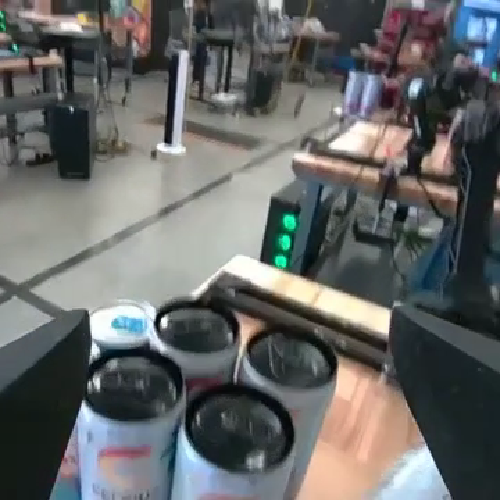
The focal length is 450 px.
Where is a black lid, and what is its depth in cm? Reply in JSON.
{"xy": [239, 422], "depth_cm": 21.4}
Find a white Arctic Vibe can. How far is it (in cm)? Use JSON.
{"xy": [288, 360], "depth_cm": 25.8}
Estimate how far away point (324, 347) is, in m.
0.270
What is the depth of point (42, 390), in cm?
8.0
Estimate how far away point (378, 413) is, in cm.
62.4
